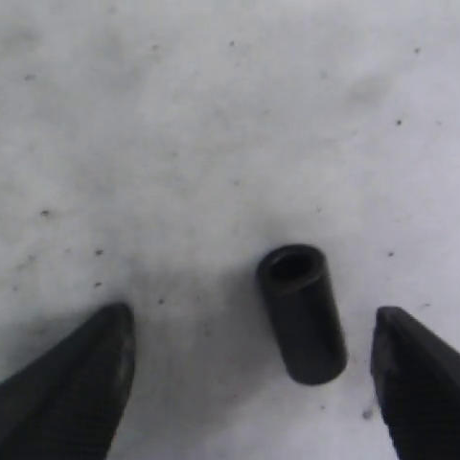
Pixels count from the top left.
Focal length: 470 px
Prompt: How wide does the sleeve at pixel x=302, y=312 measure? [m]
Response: Roughly 0.019 meters.

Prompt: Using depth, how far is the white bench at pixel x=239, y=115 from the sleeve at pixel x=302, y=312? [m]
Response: Roughly 0.053 meters.

